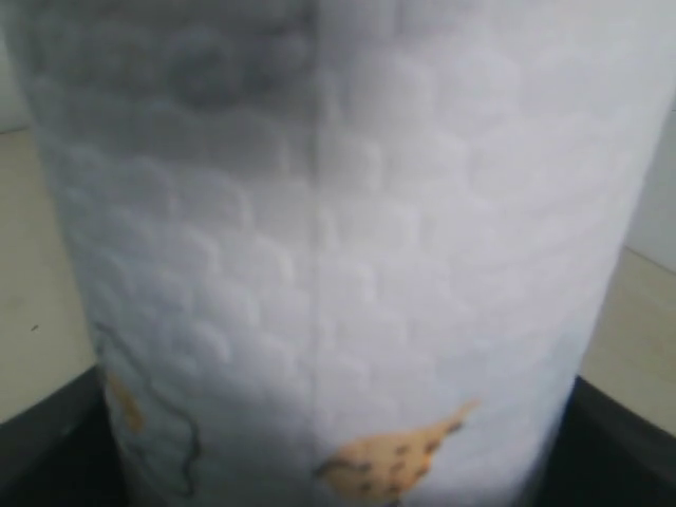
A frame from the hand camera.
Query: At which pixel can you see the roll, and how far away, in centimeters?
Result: 338,211, 5.1 cm
